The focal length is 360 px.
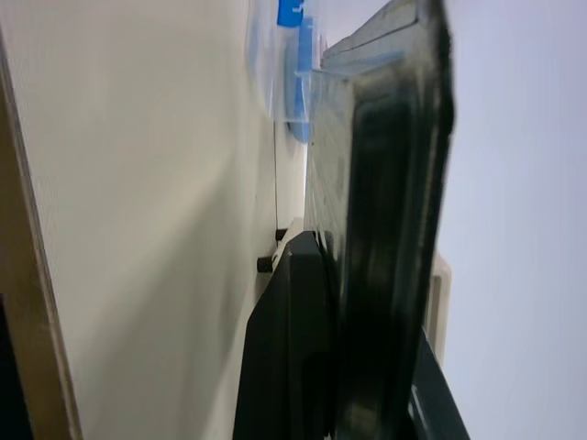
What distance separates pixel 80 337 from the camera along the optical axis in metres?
0.073

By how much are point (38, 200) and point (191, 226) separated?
0.170 ft

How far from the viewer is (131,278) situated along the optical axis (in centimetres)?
8.5

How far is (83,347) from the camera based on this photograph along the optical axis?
0.244ft

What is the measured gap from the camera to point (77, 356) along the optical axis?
2.90 inches

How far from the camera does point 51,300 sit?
68mm

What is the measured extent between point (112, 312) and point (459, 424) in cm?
7.2

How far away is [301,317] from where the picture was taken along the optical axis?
0.207ft

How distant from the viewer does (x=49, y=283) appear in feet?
0.221

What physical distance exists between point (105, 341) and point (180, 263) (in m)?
0.034

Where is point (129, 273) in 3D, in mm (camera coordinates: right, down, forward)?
(-38, 12, 85)

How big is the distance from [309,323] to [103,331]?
46 millimetres

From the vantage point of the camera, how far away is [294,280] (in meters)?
0.069

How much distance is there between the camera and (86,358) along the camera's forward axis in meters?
0.075

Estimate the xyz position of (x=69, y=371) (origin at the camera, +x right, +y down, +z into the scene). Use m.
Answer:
(-0.045, 0.030, 0.072)

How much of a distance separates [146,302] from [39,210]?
0.035 m

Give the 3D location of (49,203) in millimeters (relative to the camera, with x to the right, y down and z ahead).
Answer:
(-46, -3, 67)

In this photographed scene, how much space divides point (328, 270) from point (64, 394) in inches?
2.30
